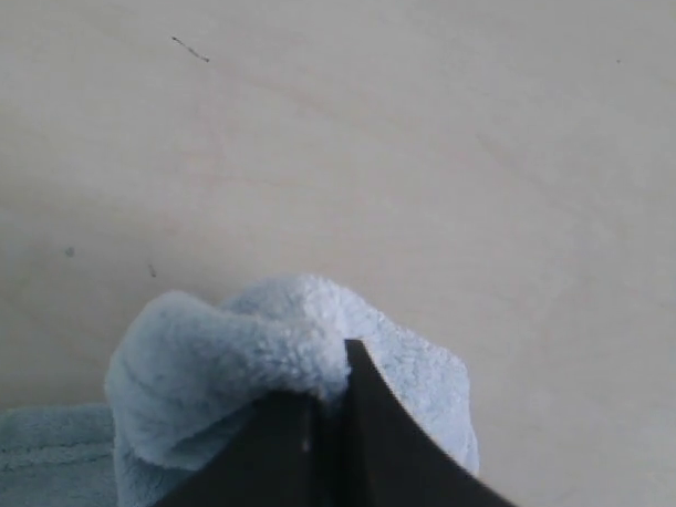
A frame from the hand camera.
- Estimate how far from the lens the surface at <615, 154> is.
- 30.6 centimetres
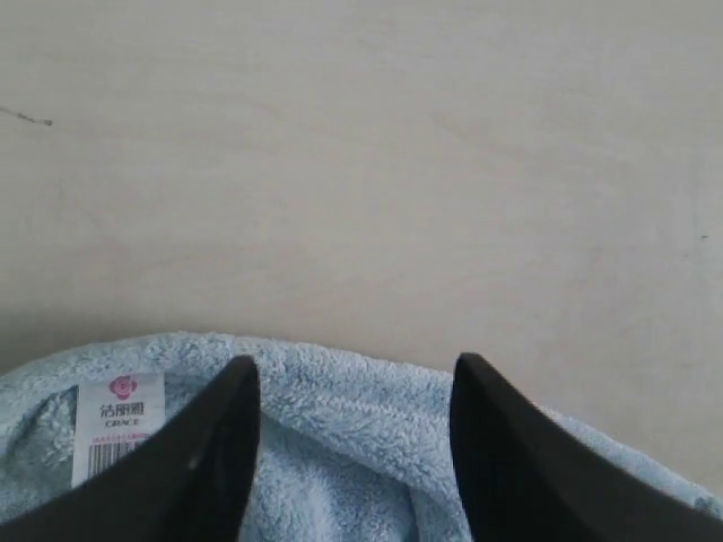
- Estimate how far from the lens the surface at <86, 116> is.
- 20.9 centimetres
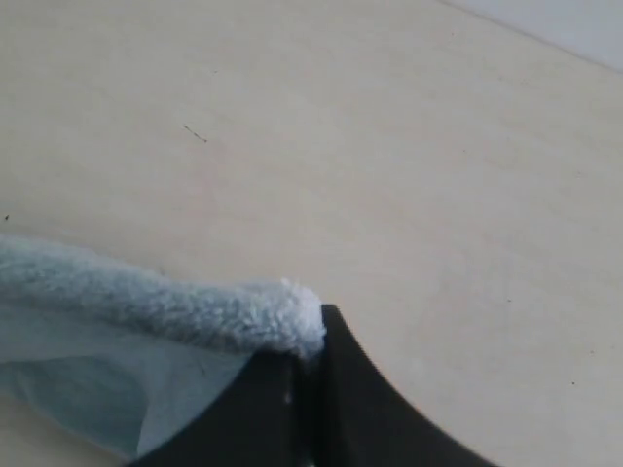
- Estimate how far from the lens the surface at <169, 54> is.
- 41.6 centimetres
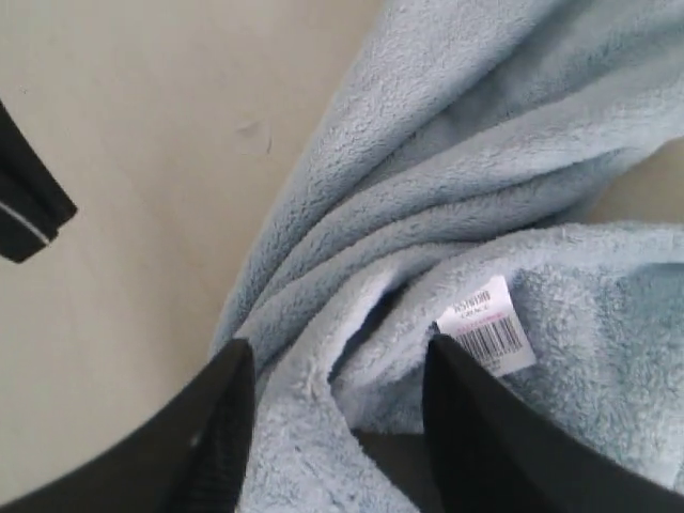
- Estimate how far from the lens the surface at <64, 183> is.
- 29.8 centimetres
